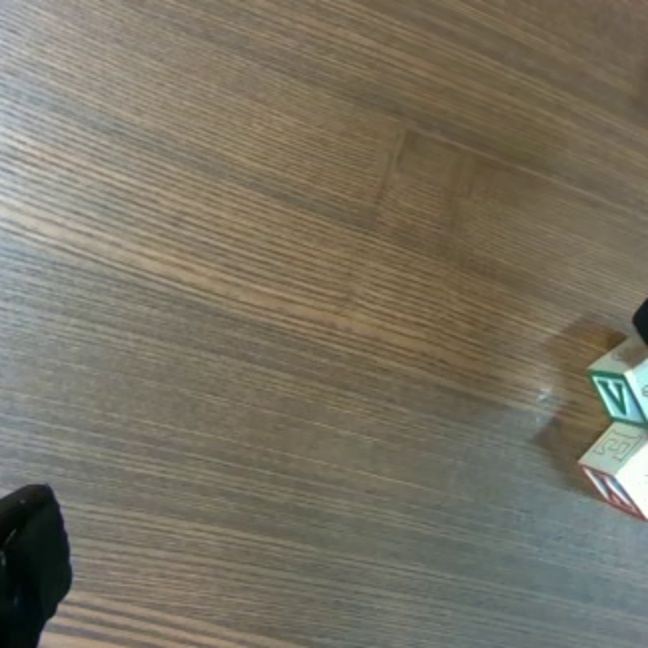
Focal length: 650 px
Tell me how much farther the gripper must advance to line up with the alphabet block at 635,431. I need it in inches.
6.4 inches
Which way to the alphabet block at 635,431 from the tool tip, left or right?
right
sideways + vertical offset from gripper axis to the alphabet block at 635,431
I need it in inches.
4.6 inches right, then 4.5 inches down
